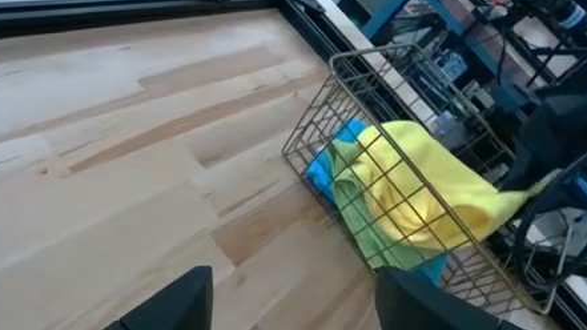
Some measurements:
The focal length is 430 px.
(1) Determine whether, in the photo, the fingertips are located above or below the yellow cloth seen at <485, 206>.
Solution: below
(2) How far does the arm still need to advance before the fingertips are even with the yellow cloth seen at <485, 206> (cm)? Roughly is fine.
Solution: 27 cm
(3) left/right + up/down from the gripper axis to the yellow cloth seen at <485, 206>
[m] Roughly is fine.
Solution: 0.19 m right and 0.07 m down
